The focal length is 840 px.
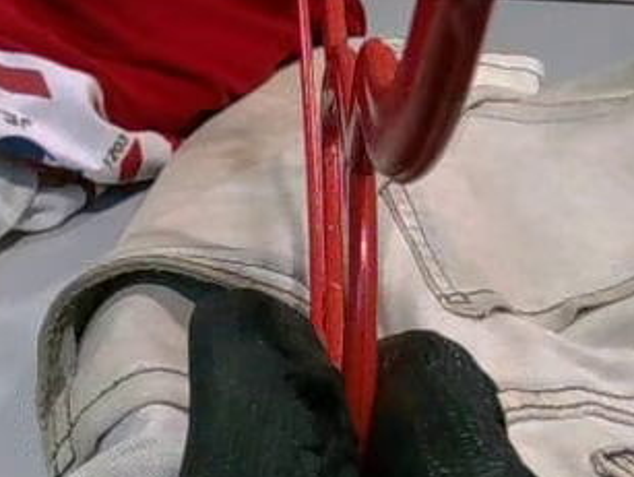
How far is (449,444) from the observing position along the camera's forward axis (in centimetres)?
6.9

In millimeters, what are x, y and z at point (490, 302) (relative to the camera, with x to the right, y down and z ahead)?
(49, 18, 237)

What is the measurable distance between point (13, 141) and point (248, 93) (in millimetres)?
139

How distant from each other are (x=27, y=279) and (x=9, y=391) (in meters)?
0.061

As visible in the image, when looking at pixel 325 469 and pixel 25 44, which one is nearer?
pixel 325 469

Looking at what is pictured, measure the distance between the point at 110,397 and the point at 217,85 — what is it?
9.48 inches

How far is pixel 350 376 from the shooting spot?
8.3cm

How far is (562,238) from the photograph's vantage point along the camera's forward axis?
28.0 cm

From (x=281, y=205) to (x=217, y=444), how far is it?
17.7cm

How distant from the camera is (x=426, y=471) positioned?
67 millimetres

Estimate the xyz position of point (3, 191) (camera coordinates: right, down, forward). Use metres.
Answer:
(-0.111, -0.017, 0.292)

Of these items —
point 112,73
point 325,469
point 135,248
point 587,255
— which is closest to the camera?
point 325,469

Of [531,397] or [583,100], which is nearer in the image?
[531,397]

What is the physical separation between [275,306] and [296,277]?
12.4 centimetres

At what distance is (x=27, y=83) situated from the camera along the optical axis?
30.5 centimetres

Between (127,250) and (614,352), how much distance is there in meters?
0.139

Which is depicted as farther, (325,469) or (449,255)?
(449,255)

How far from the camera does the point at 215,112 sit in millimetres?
385

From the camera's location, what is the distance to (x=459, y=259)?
254 mm

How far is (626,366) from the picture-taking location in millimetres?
235

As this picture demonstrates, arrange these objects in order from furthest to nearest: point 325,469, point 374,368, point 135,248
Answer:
1. point 135,248
2. point 374,368
3. point 325,469

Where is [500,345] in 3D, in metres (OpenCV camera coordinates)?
(0.048, 0.028, 0.217)

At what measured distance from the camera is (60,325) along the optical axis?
0.671 ft
